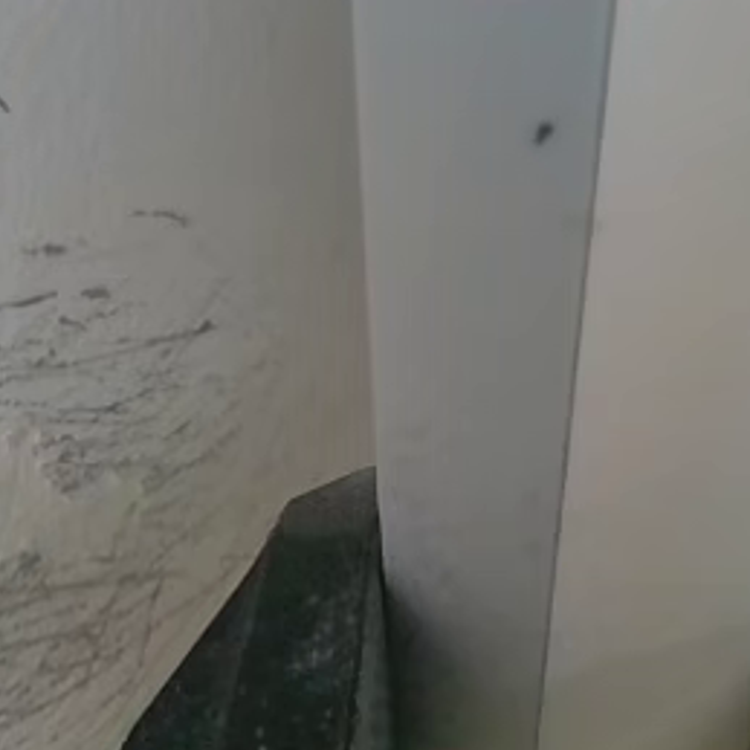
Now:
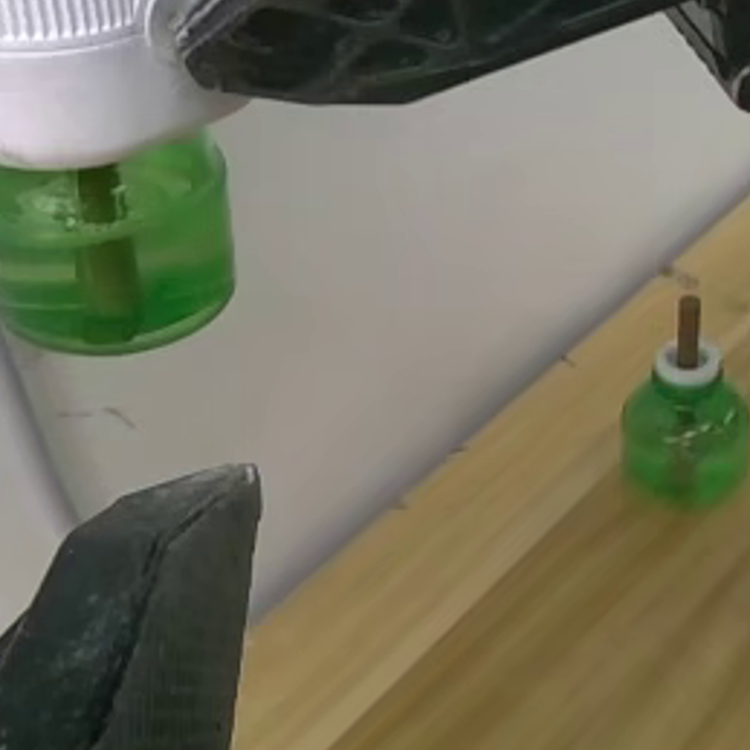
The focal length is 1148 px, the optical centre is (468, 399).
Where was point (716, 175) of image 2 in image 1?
hidden
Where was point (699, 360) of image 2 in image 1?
out of view
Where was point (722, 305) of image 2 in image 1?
hidden
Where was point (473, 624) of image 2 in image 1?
out of view
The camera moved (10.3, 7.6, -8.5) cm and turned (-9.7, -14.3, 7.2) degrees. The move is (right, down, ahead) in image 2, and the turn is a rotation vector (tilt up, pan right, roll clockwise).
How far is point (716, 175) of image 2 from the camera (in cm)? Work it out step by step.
Same point in image 1: hidden, so can't triangulate
Depth by eye ≈ 52.0 cm
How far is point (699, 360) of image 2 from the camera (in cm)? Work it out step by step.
Same point in image 1: out of view, so can't triangulate
Depth by eye ≈ 38.2 cm
